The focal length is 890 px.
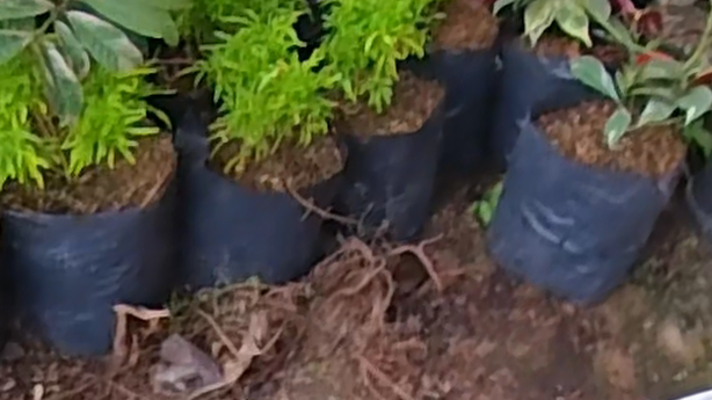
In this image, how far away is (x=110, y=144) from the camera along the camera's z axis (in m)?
0.644

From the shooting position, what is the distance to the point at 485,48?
95.6cm

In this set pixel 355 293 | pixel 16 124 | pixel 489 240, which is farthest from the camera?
pixel 489 240

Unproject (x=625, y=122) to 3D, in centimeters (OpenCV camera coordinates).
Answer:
(23.9, -6.9, 79.0)

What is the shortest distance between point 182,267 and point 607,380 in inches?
15.70

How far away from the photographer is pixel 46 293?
28.36 inches

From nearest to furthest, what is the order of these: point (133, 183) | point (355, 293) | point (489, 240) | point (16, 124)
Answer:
point (16, 124) < point (133, 183) < point (355, 293) < point (489, 240)

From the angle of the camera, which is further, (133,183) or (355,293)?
(355,293)

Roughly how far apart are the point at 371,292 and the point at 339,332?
0.047m

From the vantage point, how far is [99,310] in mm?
734

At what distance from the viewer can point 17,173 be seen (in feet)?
2.077

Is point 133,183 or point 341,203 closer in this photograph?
point 133,183

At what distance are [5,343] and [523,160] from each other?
49.2cm

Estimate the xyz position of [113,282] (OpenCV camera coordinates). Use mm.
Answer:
(-198, 67, 724)

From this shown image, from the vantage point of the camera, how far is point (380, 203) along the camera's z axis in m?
0.875

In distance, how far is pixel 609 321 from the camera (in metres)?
0.869

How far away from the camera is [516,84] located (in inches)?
37.64

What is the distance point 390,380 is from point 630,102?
327 mm

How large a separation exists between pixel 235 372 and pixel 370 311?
14.5 centimetres

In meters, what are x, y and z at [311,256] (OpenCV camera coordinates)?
(-0.042, 0.054, 0.840)

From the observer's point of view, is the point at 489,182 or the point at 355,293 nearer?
the point at 355,293

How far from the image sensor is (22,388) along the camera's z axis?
2.413ft

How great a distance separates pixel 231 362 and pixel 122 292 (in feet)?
0.351
